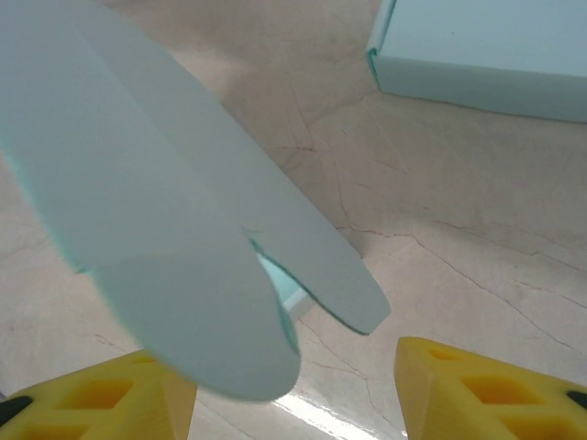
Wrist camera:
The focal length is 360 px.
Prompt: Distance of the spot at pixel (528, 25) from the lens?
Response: 15.7 centimeters

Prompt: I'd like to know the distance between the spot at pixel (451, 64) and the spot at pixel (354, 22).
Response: 9.1 centimeters

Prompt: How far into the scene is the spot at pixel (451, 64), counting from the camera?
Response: 16.9 centimeters

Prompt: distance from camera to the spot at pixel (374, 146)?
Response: 21.9 centimeters

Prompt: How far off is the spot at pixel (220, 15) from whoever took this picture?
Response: 27.4 centimeters

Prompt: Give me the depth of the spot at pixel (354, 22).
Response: 23.3 centimeters

